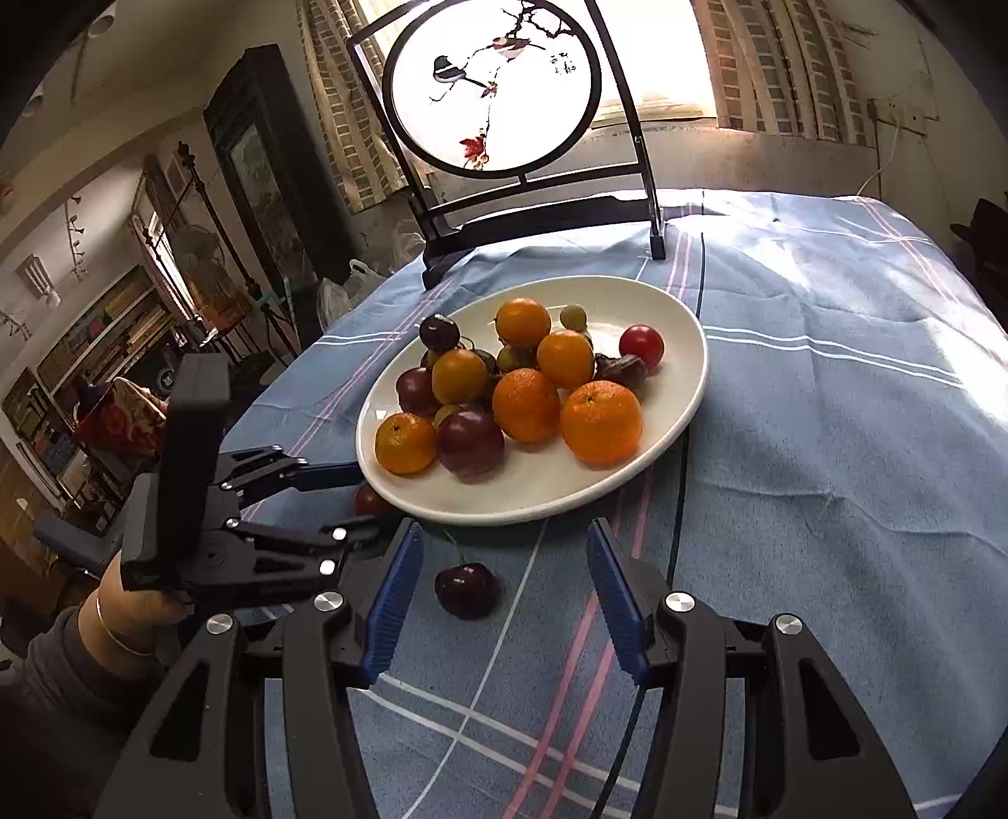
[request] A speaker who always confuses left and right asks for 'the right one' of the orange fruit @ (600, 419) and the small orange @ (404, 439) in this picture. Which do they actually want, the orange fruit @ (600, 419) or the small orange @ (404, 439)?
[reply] the small orange
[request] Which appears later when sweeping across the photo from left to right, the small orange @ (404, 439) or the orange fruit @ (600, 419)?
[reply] the orange fruit
